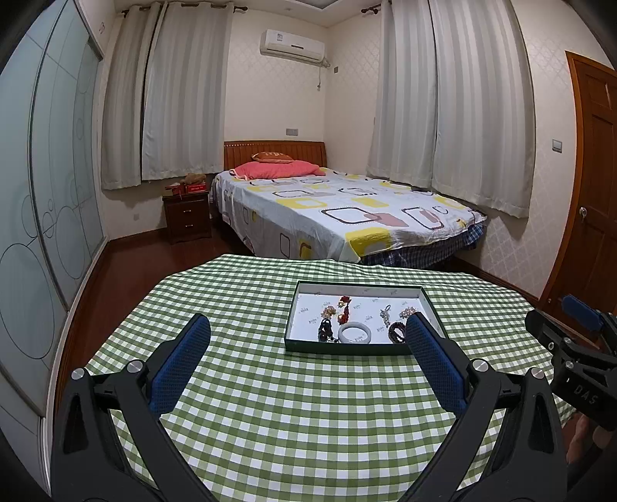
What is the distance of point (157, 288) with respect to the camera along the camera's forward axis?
0.586 metres

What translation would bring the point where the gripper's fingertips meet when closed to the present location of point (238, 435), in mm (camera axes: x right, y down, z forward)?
(-103, 238, 128)

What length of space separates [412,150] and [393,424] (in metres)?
2.159

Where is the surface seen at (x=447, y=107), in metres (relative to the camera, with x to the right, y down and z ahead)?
(1.155, -1.180, 1.472)

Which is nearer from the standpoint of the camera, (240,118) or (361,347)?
(361,347)

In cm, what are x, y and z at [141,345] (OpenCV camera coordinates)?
(-36.2, 20.7, 39.0)

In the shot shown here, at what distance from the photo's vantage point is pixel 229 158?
2418 millimetres

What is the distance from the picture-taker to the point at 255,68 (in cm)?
219.1

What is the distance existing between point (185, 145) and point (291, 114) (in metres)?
1.404

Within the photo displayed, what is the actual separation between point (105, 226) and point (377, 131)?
10.137ft

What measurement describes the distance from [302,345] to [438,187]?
1947 millimetres

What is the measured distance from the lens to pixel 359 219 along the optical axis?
1.004 meters

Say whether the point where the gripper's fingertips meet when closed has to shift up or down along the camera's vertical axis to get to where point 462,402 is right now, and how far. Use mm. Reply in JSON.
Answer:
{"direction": "down", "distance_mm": 19}

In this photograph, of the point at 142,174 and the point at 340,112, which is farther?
the point at 340,112

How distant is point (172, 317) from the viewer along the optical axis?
0.486 meters

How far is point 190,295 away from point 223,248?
155.1 centimetres

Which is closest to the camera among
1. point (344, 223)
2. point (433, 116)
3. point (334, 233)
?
point (334, 233)

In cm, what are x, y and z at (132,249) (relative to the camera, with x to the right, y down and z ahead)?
(-181.9, -0.2, 195.2)

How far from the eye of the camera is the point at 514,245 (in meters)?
1.346

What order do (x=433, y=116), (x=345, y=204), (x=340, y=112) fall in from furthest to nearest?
(x=340, y=112)
(x=433, y=116)
(x=345, y=204)

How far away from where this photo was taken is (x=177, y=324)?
1.540 feet

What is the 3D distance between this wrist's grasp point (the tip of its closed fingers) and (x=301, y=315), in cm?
42.1

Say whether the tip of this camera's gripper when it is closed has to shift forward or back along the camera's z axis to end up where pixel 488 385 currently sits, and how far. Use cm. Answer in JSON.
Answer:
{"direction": "back", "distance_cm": 7.7}

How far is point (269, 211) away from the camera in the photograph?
1.281 m

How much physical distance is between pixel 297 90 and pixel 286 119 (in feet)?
1.475

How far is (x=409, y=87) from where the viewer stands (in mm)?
1715

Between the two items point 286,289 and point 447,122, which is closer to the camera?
point 286,289
